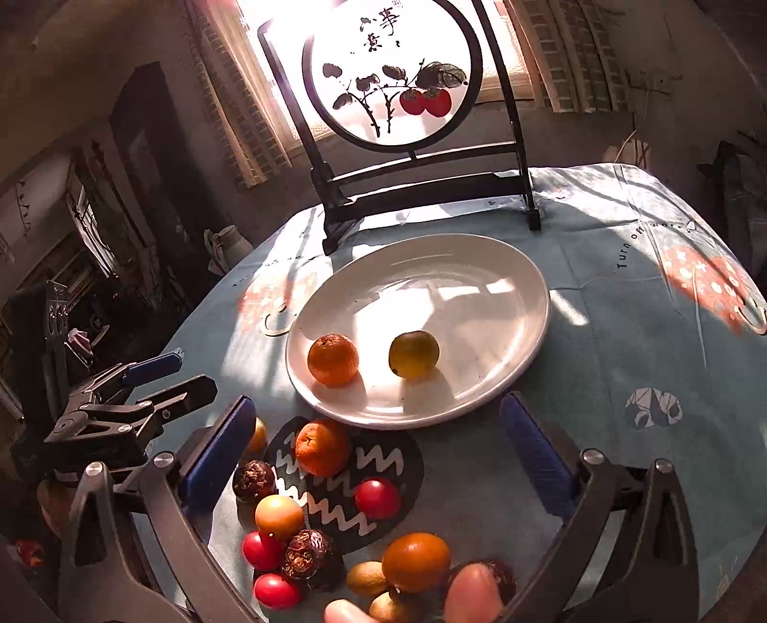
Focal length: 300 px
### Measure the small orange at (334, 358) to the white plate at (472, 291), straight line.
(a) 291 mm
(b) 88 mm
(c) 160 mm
c

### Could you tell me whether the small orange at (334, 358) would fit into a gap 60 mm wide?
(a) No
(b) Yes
b

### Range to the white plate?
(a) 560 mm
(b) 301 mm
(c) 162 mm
b

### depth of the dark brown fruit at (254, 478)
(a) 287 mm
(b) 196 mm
b

